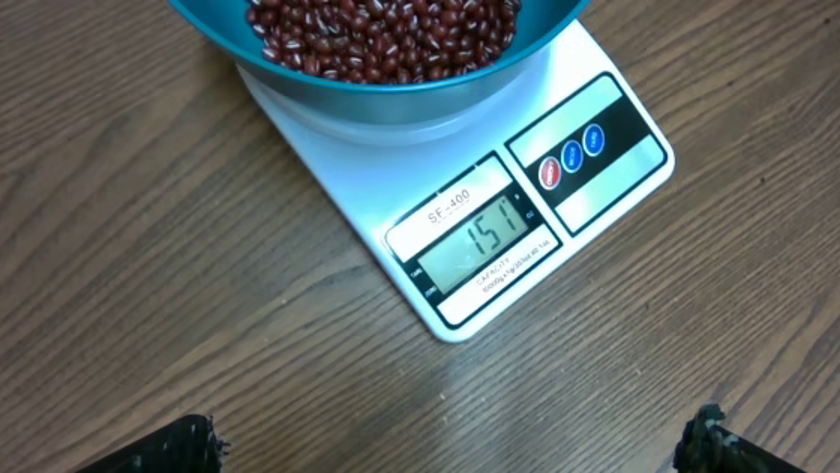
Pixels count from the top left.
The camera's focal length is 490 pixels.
Sliding the display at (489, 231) over to the blue bowl at (372, 104) would move it in the image in this vertical direction: up.
To get to the spot where the display at (489, 231) is, the white scale at (476, 194) should go, by the camera's axes, 0.2 inches right, 0.7 inches down and 0.0 inches back.
